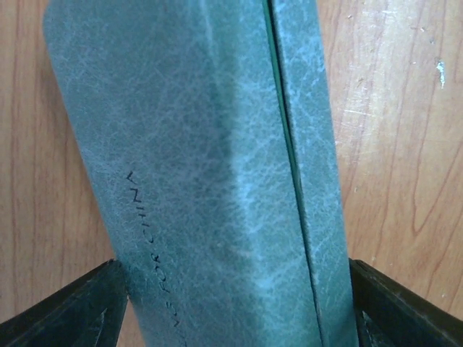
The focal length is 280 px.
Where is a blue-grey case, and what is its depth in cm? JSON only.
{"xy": [217, 159], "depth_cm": 5.4}
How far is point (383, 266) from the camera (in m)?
0.127
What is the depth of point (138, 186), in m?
0.074
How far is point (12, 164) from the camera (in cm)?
10.7
